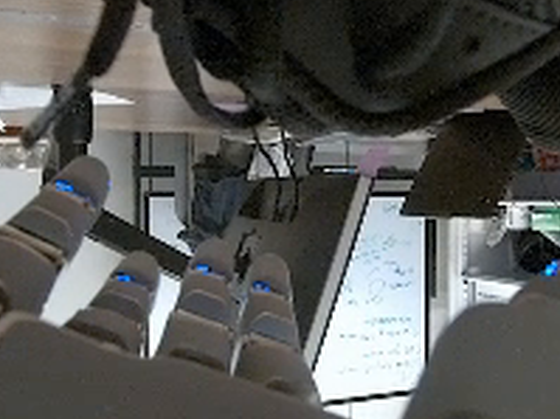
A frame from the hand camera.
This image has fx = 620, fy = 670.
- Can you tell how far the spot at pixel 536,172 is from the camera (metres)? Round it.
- It's roughly 2.45 metres from the lens.
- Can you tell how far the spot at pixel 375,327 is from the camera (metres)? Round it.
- It's roughly 2.52 metres from the lens.
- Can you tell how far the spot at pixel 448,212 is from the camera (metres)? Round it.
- It's roughly 1.04 metres from the lens.
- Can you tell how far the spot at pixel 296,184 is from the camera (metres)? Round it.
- It's roughly 1.12 metres from the lens.
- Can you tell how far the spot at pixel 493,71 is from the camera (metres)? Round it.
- It's roughly 0.11 metres from the lens.
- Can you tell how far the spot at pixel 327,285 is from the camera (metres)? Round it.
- It's roughly 0.90 metres from the lens.
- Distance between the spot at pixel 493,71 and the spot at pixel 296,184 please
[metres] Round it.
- The distance is about 1.01 metres.
